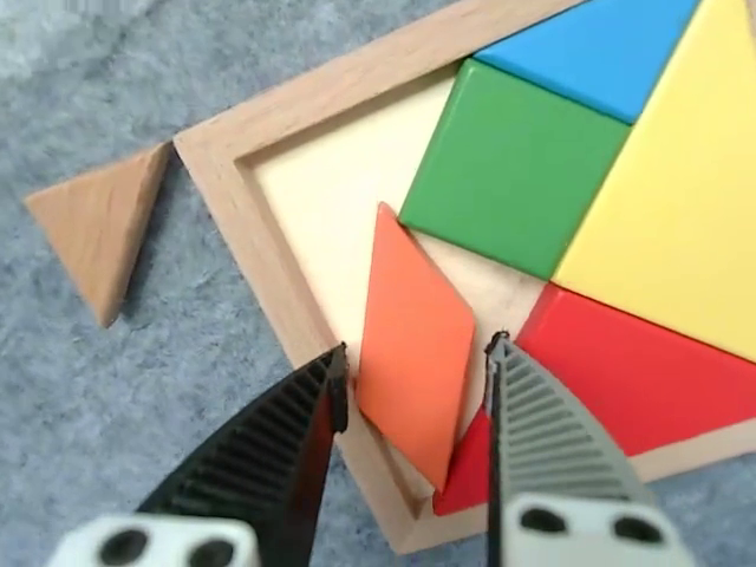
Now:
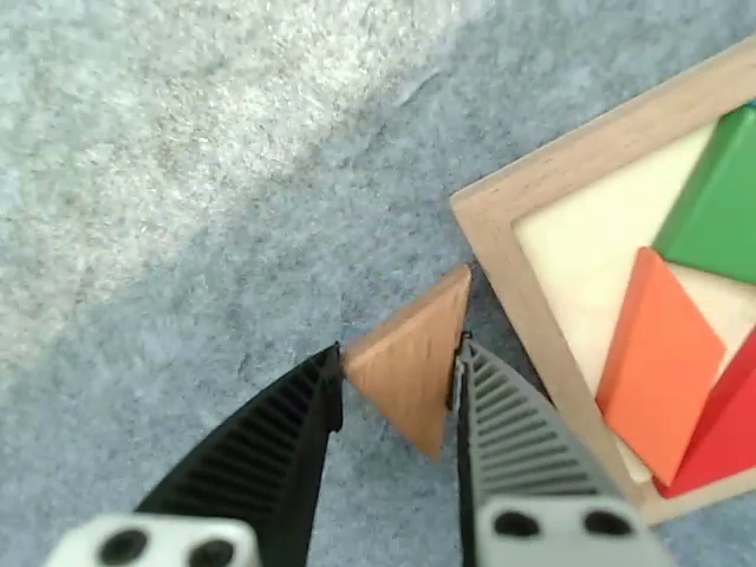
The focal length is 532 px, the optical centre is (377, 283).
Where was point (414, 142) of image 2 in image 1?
[155, 58]
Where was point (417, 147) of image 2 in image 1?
[159, 64]
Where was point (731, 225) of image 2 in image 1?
[471, 184]
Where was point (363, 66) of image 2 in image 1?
out of view
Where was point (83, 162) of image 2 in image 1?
out of view
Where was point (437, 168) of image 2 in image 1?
[183, 90]
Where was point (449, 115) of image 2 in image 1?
[192, 34]
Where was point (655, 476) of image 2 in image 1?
[423, 483]
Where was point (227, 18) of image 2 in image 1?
out of view
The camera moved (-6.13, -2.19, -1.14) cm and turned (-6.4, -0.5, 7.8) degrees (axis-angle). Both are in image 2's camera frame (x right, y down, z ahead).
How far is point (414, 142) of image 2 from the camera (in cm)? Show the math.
In image 1: (155, 58)
Lens distortion: small
With the camera's turn undone = (155, 58) rotated by (6.4, 0.5, -7.8) degrees = (115, 20)
Disparity in x = 115 - 414 = -299 px
Pixels from centre = 115 - 377 = -262 px
Depth = (focal length * move right - pixels from centre * move ahead) / disparity = (532 * (-6.13) - (-262) * (-1.14)) / (-299) = (-3261.16 - 298.68) / (-299) = -3559.84 / (-299) = 11.9 cm
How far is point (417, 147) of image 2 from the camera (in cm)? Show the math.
In image 1: (159, 64)
Lens distortion: small
With the camera's turn undone = (159, 64) rotated by (6.4, 0.5, -7.8) degrees = (120, 26)
Disparity in x = 120 - 417 = -297 px
Pixels from centre = 120 - 377 = -257 px
Depth = (focal length * move right - pixels from centre * move ahead) / disparity = (532 * (-6.13) - (-257) * (-1.14)) / (-297) = (-3261.16 - 292.98) / (-297) = -3554.14 / (-297) = 12.0 cm
